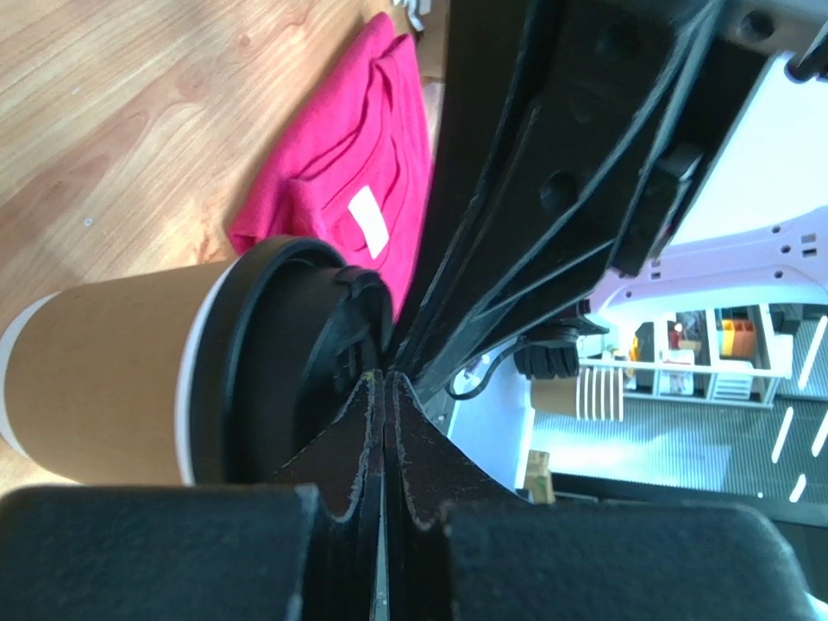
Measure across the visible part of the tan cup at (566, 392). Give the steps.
Physical size ≈ 14.9 cm
Endpoints: (530, 391), (623, 394)
Apparent size = √((623 − 530)² + (394 − 391)²) = 93 px
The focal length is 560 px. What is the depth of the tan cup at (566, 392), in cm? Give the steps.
Distance = focal length × physical size ÷ apparent size = 560 × 14.9 ÷ 93 = 89.7 cm
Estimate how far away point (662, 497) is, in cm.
390.6
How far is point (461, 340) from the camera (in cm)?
15.8
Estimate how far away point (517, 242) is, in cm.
13.5
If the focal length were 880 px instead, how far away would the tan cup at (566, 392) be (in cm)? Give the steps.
Distance = focal length × physical size ÷ apparent size = 880 × 14.9 ÷ 93 = 141.0 cm
